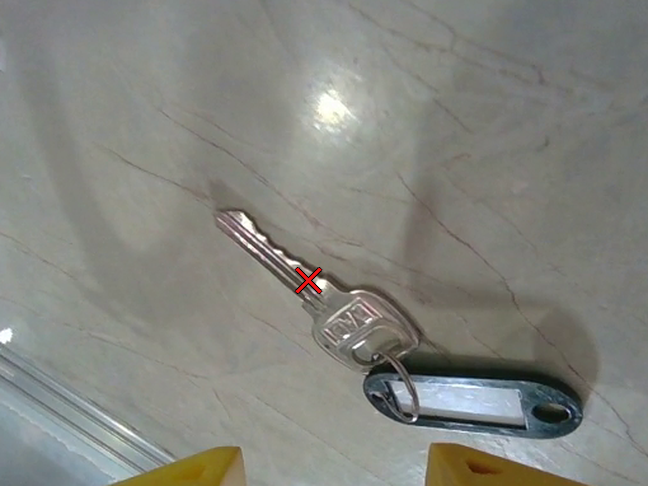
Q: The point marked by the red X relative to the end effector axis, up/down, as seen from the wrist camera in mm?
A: 23 mm up.
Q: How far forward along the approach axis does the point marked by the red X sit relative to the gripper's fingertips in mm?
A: 35 mm.
